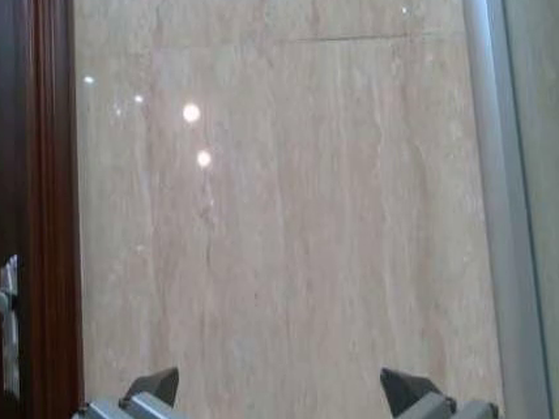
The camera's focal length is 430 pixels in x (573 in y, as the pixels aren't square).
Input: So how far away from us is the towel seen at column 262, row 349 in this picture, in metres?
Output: No towel visible
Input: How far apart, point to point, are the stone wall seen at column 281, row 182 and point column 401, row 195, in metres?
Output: 0.155 meters
